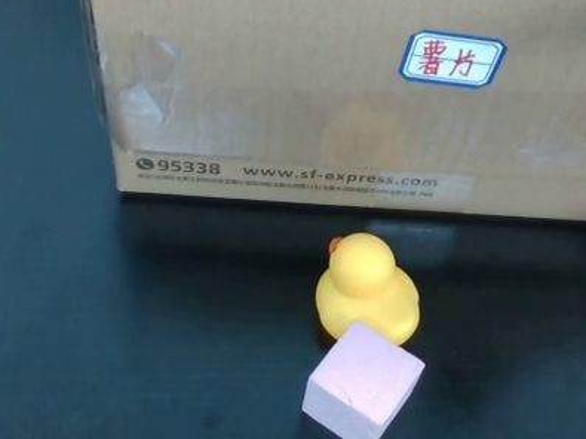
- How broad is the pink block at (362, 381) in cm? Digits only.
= 3.8
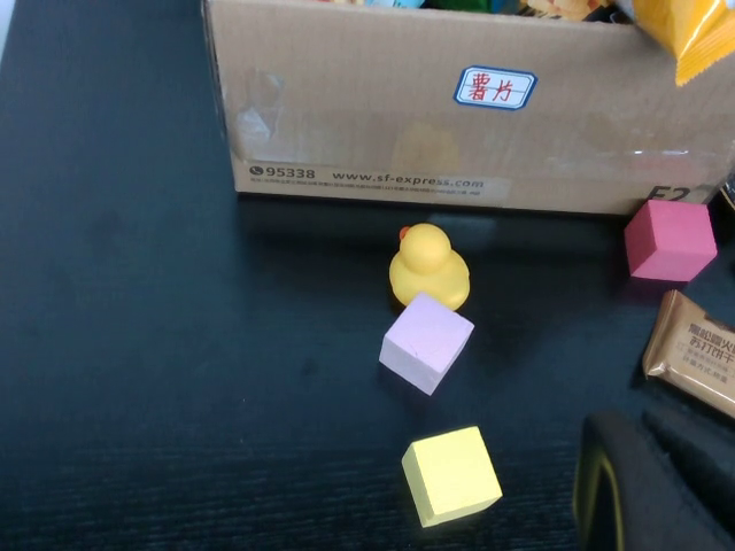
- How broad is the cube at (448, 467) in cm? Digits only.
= 4.4
